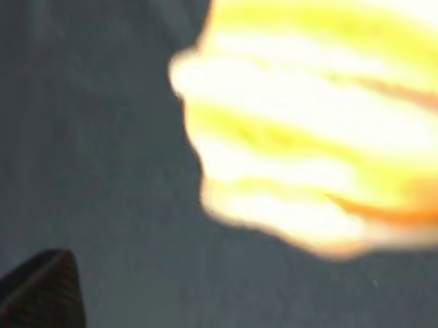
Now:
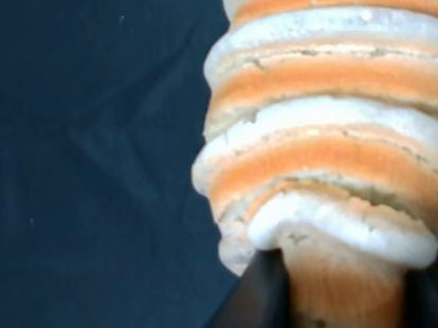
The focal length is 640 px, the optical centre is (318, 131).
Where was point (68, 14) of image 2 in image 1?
out of view
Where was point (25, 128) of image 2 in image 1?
out of view
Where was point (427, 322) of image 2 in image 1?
on the gripper
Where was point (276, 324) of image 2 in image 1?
on the gripper
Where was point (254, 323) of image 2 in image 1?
on the gripper
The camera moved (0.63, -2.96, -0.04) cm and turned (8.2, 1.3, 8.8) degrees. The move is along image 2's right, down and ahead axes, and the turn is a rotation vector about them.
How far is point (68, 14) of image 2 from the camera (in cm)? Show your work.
Same point in image 1: out of view, so can't triangulate
Estimated depth: about 35.1 cm
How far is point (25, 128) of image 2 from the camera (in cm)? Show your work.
Same point in image 1: out of view, so can't triangulate
Estimated depth: about 34.0 cm
